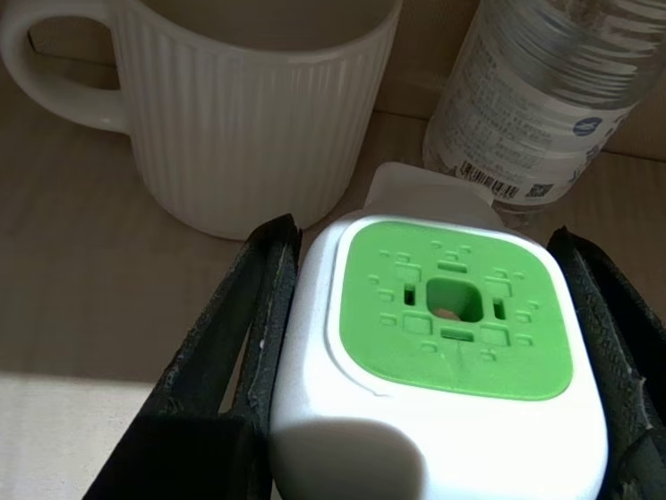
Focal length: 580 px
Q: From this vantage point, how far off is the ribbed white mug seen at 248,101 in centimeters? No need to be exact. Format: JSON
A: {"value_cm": 18}
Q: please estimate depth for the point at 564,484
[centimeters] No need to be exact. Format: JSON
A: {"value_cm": 7}
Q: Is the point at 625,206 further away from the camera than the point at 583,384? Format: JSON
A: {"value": true}
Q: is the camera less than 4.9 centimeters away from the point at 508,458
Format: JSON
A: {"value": false}
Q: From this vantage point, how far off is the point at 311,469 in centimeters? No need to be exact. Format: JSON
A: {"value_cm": 8}
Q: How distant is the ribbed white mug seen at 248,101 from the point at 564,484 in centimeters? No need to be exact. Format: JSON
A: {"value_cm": 14}
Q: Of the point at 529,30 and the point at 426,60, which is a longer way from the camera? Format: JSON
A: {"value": "point at 426,60"}
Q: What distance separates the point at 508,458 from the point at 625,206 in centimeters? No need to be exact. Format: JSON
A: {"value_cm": 27}
